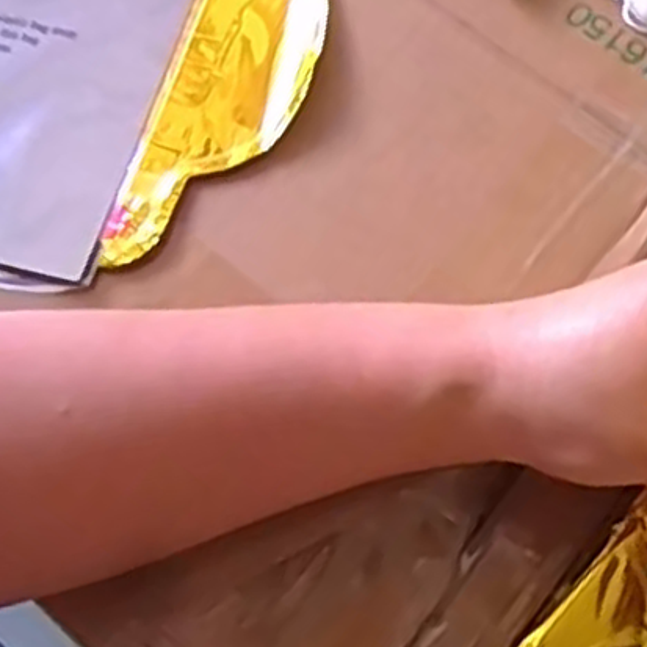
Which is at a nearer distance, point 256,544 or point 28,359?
point 28,359

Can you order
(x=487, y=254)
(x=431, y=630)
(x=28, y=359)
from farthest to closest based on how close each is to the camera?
(x=487, y=254), (x=431, y=630), (x=28, y=359)

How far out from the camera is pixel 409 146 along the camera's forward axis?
1.229ft

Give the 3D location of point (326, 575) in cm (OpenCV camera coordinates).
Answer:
(0.1, 7.9, 33.1)

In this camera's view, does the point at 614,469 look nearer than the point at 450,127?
Yes

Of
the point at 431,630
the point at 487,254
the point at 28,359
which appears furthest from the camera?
the point at 487,254

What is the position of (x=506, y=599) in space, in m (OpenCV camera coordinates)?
(0.057, 0.085, 0.324)

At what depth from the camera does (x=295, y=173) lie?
373 mm

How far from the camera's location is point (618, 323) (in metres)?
0.271

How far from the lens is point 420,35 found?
0.392m

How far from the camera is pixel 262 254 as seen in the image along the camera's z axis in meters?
0.361

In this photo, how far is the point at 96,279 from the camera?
36.2 cm

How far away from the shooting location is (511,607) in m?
0.323

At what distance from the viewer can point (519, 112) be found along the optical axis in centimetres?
37.9

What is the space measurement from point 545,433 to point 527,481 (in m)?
0.062

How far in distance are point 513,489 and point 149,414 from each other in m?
0.127

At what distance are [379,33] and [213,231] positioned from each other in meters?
0.102

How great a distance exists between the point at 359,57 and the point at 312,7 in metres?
0.027

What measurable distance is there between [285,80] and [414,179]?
0.059m

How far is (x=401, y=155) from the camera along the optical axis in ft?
1.226

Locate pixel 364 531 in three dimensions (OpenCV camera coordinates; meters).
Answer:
(0.013, 0.066, 0.334)

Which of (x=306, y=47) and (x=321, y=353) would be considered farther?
(x=306, y=47)

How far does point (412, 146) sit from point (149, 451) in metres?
0.157
